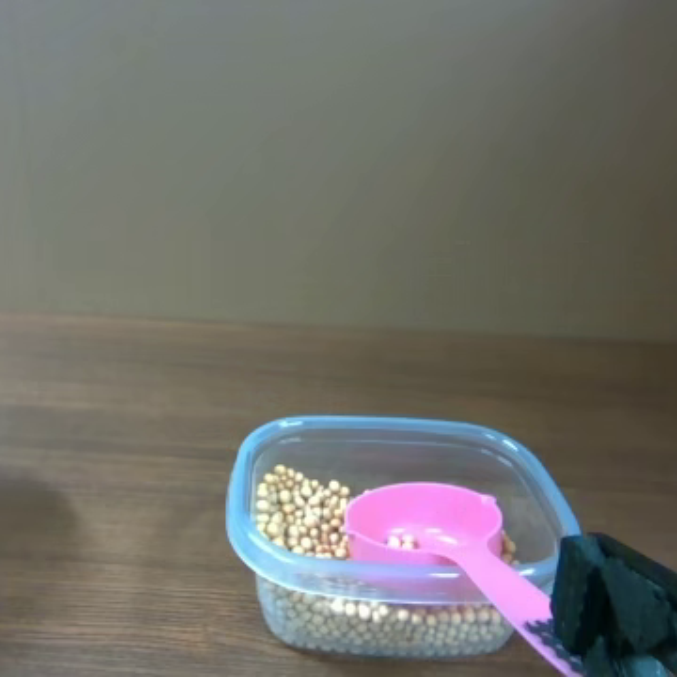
The pink scoop — how far ahead of the fingertips along the approach axis in cm? Reply in plain English. Answer: The along-axis distance from the fingertips to the pink scoop works out to 17.2 cm.
Would lining up on the pink scoop mean heading right? Answer: Yes
